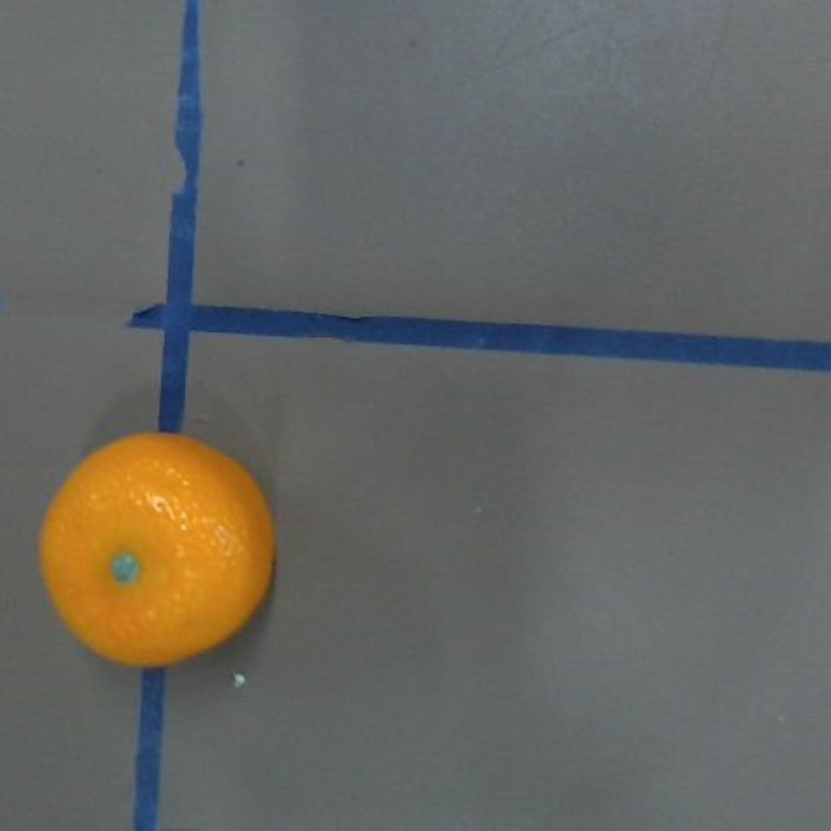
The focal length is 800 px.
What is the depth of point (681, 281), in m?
0.276
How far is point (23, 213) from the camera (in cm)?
30.7
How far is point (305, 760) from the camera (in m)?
0.298
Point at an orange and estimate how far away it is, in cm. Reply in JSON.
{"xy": [156, 537], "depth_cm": 24.5}
